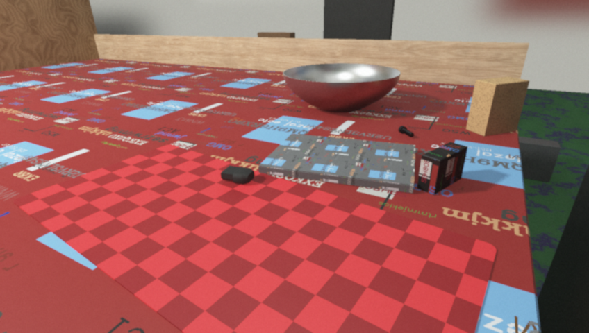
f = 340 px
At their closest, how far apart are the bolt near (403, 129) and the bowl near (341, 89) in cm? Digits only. 8.8
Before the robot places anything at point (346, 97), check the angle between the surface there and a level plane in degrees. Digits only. 52
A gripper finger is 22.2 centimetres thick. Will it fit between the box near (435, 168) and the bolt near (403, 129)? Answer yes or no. No.
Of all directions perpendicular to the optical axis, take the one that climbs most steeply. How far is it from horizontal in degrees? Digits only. 65
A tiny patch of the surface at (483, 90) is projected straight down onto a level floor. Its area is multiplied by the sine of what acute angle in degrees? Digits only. 0
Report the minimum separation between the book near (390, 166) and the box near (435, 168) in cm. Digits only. 0.4
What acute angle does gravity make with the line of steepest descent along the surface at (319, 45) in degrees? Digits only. 0
